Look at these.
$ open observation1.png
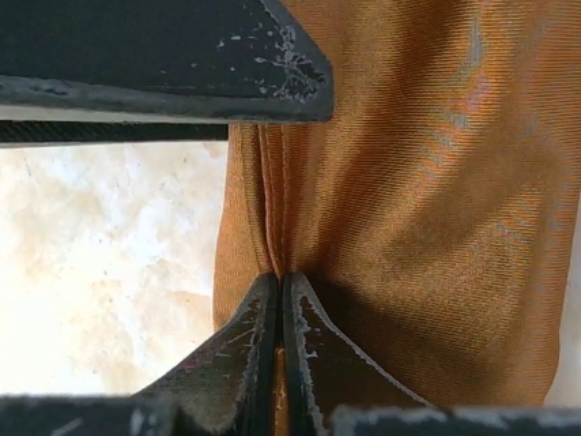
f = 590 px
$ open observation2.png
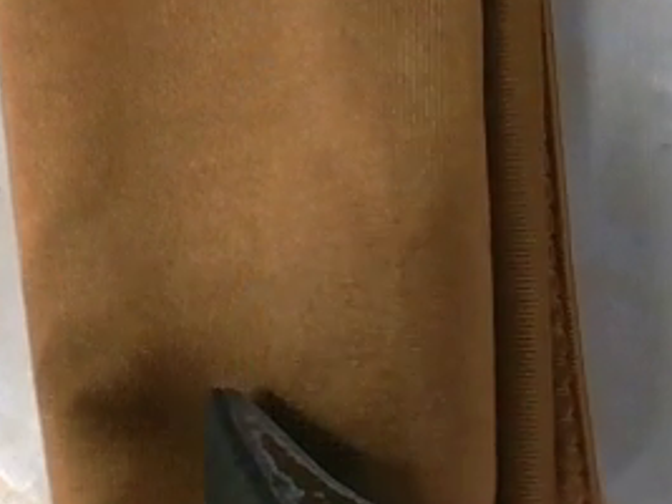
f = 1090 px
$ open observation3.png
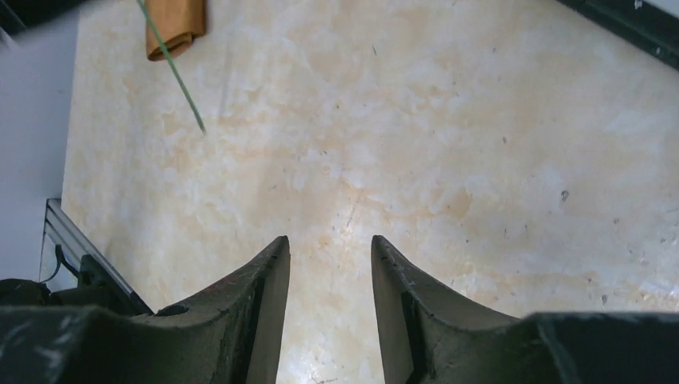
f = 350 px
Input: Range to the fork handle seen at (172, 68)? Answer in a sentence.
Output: It's about 40.4 centimeters away.
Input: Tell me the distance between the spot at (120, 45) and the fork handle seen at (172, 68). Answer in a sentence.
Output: My estimate is 14.9 centimeters.
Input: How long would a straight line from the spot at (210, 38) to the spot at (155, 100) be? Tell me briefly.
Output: About 12.5 centimeters.
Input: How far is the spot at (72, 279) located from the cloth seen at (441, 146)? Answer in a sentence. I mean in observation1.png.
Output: That's roughly 12.2 centimeters.
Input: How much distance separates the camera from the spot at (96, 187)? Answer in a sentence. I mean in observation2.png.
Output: I'd estimate 15.2 centimeters.
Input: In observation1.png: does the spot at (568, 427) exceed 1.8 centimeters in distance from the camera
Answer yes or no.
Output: Yes
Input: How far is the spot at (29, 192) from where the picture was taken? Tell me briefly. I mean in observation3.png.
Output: 64.5 centimeters from the camera.
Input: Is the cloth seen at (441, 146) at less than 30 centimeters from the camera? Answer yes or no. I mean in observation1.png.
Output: Yes
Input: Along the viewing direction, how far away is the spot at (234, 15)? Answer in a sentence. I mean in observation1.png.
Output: It's about 10.8 centimeters away.
